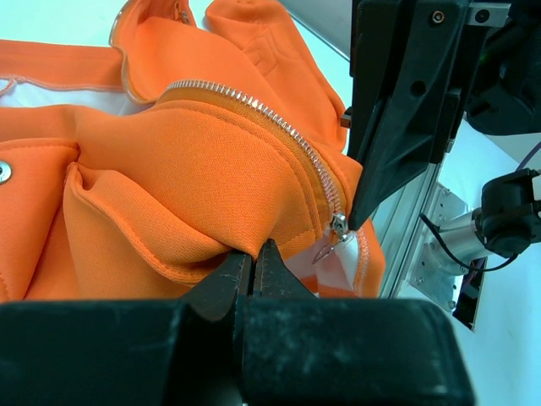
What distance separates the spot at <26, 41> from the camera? 413 mm
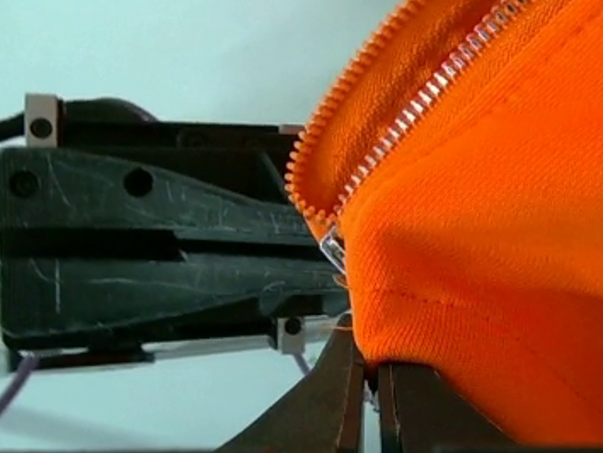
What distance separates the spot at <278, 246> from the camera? 180 mm
